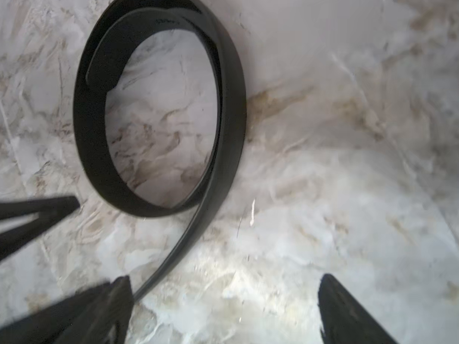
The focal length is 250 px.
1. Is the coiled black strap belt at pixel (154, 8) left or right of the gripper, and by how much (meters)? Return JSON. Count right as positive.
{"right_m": -0.060}
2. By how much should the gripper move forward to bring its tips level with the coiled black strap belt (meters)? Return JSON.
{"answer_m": 0.170}
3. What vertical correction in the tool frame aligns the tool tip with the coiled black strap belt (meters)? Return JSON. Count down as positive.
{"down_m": -0.090}
